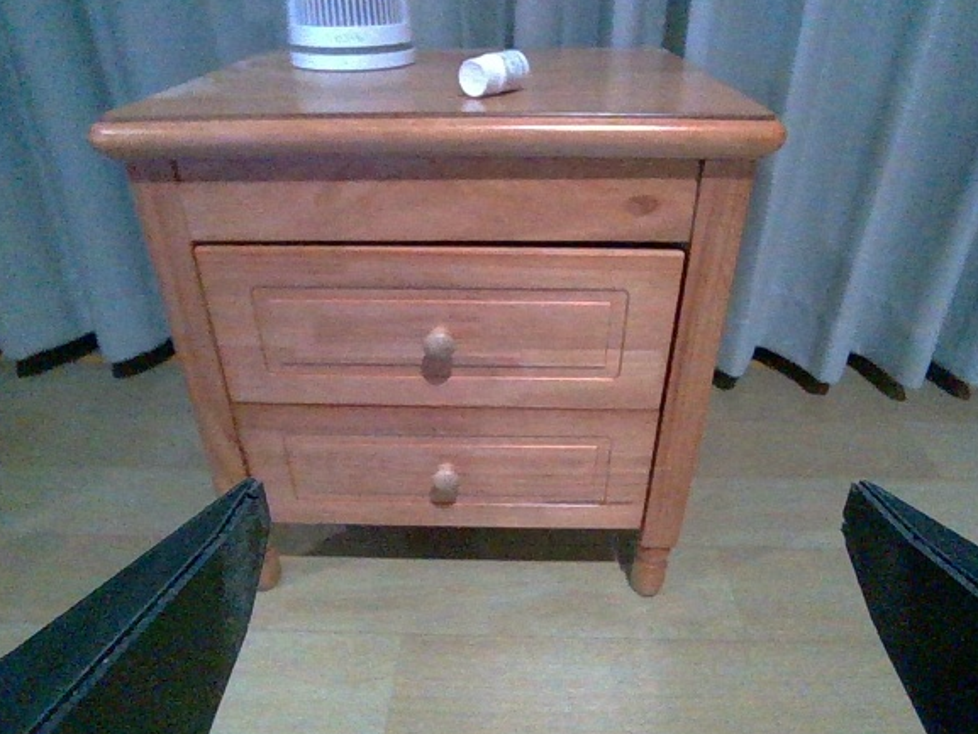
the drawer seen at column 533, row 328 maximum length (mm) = 378
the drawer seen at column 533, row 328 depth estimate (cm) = 56
